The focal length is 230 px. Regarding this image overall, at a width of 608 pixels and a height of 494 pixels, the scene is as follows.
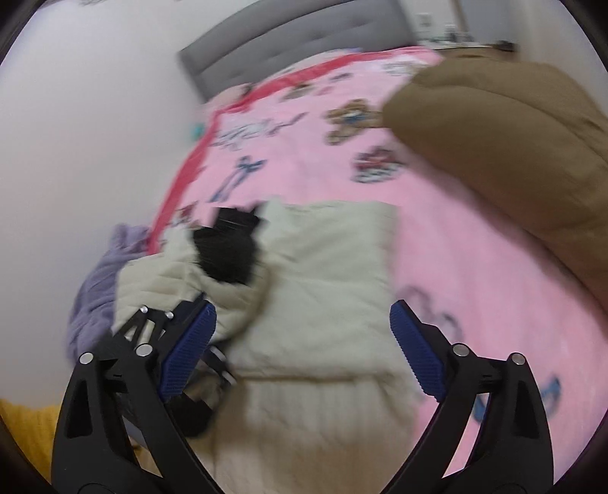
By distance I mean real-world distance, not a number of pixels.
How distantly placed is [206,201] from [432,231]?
55.5 cm

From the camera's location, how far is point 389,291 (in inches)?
8.48

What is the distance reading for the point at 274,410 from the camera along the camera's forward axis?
210 millimetres

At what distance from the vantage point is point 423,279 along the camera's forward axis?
0.249 metres

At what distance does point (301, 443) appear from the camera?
17.9 centimetres

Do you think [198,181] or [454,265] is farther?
[198,181]

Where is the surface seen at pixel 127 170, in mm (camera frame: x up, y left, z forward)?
(334, 822, 830)

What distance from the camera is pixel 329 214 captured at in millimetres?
311

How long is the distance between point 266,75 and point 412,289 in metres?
1.547

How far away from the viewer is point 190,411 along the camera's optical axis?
16.4 centimetres

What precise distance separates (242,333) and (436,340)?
237mm

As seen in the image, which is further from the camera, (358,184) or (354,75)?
(354,75)

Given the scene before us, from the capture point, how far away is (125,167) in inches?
32.15

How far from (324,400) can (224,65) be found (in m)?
1.815

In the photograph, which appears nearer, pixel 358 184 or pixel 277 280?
pixel 277 280

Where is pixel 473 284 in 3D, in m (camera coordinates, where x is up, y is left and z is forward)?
(-0.048, -0.195, 0.213)

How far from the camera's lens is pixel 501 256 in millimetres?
209

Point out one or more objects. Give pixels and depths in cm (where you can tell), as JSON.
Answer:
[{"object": "brown puffy garment", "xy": [512, 151]}, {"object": "pink blanket", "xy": [474, 274], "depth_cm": 21.9}, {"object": "purple garment", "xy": [99, 288]}, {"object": "grey headboard", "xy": [296, 49], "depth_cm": 109.4}]
